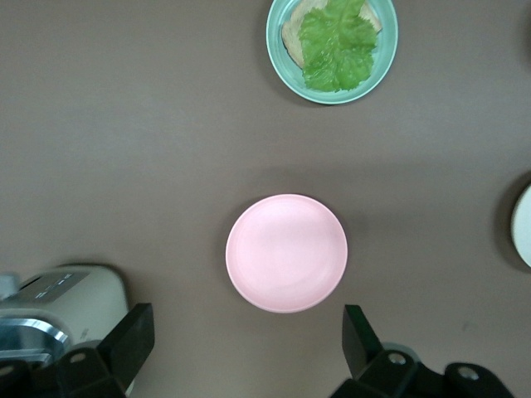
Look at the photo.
1. Determine the axial distance between the fingertips and the blue plate near (286, 68).
0.354 meters more.
2. Looking at this frame, should the TCP go left to align with the blue plate near (286, 68)?
Nope
